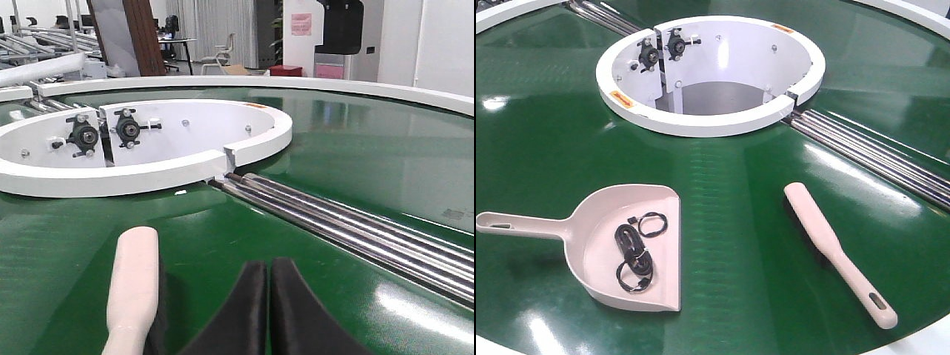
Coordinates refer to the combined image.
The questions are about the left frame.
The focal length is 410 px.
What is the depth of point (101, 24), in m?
2.150
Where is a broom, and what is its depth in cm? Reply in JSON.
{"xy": [132, 292], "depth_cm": 31.2}
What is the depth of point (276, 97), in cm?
142.8
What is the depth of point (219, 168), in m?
0.682
